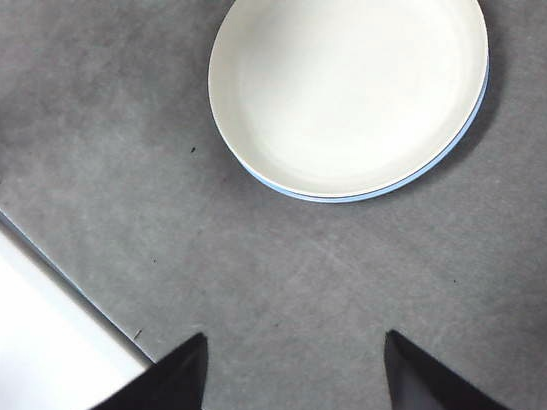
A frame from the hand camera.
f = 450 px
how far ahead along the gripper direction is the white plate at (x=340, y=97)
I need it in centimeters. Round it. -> 26
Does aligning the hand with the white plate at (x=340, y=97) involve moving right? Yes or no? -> Yes
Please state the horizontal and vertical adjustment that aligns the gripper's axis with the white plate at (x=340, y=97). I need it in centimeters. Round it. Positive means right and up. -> (4, 5)
